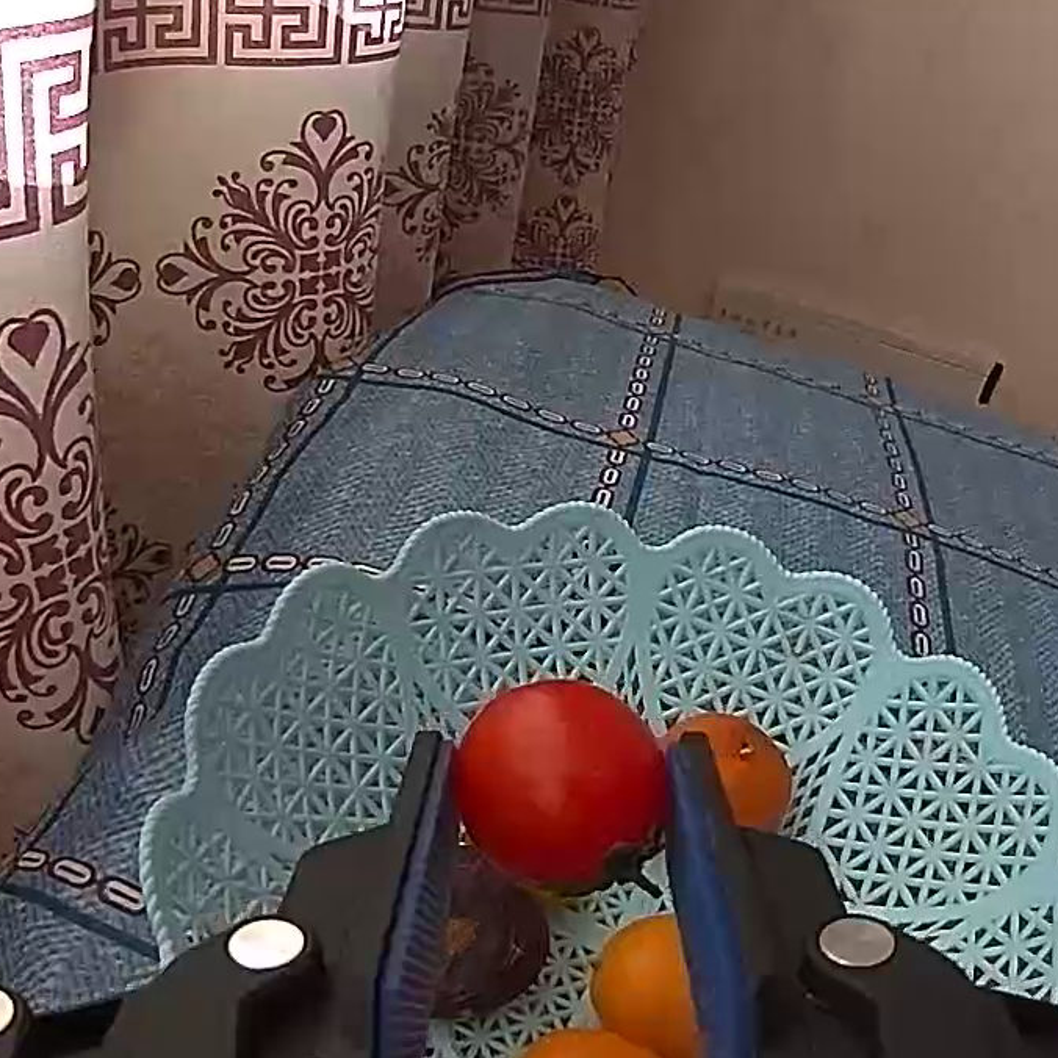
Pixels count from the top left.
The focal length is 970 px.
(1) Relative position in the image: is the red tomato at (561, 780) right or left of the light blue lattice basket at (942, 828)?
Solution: left
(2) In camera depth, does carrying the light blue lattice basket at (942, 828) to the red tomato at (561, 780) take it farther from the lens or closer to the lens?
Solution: closer
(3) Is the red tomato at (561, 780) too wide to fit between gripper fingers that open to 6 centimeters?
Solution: no
